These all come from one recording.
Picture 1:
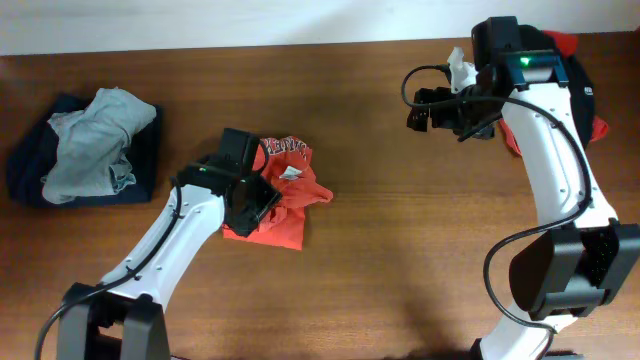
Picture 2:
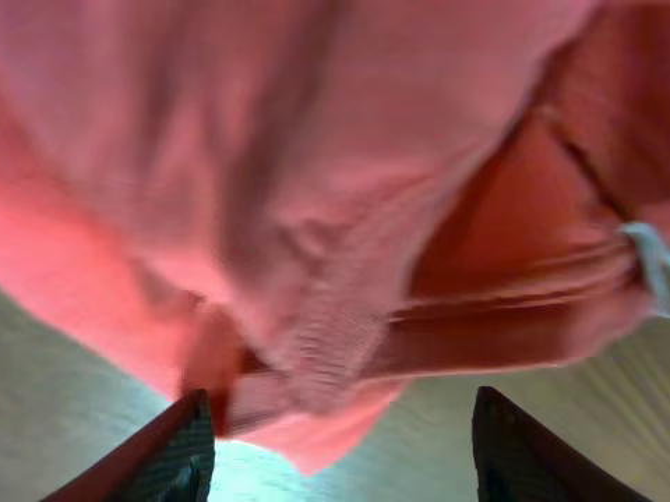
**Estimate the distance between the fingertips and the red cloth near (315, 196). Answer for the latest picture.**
Something like 4.6 centimeters.

